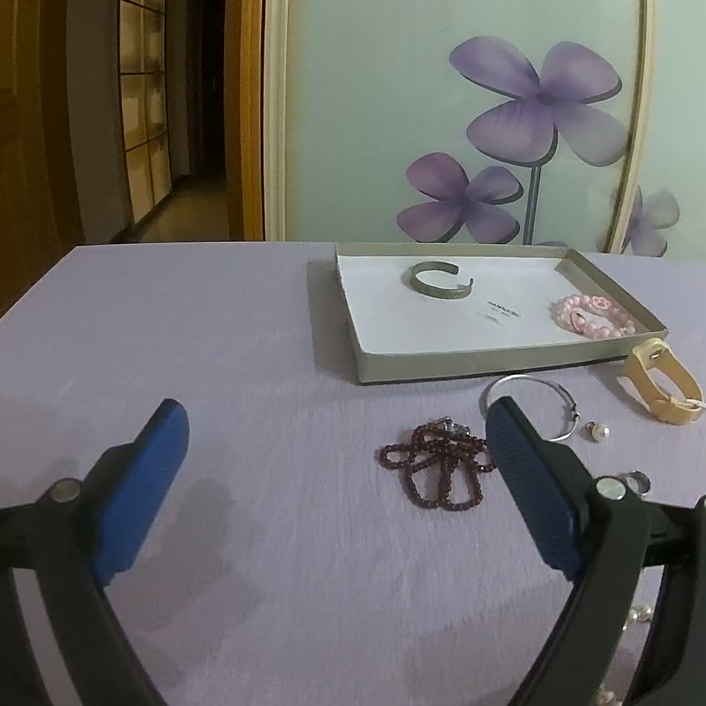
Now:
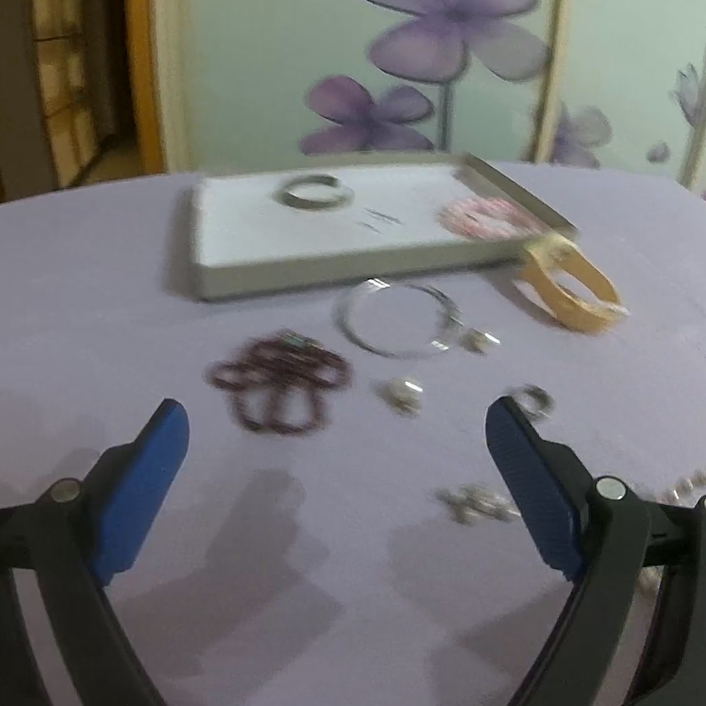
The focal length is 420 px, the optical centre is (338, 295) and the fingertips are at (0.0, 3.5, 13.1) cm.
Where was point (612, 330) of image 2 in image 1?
[695, 423]
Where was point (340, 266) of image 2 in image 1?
[483, 360]
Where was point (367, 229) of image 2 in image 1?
[491, 321]
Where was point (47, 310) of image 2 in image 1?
[195, 374]
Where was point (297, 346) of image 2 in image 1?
[456, 434]
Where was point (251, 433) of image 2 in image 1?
[419, 507]
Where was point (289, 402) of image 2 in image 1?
[451, 481]
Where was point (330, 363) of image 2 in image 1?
[482, 449]
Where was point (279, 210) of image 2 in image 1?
[409, 295]
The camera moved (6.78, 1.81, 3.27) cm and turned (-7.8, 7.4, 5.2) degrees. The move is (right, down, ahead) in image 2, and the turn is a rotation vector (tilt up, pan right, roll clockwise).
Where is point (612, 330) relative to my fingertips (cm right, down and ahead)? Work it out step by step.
Same point in image 1: (695, 423)
Lens distortion: too large to triangulate
Depth by eye ~ 25.0 cm
Right of the camera ~ 19.5 cm
Down from the camera ~ 2.5 cm
Offset = (right, down, depth) - fingertips = (19.5, 2.5, 25.0) - (0.0, 3.5, 13.1) = (19.5, -1.0, 11.9) cm
Would closing now pinch that exact spot? no
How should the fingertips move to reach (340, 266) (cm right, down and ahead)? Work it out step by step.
Same point in image 1: (483, 360)
Lens distortion: too large to triangulate
Depth by eye ~ 26.8 cm
Right of the camera = (x - centre x) * depth / focal length = (340 - 338) * 26.8 / 420 = 0.1 cm
Down from the camera = (y - centre y) * depth / focal length = (266 - 295) * 26.8 / 420 = -1.9 cm
Offset = (right, down, depth) - fingertips = (0.1, -1.9, 26.8) - (0.0, 3.5, 13.1) = (0.1, -5.4, 13.7) cm
Would closing now pinch that exact spot? no
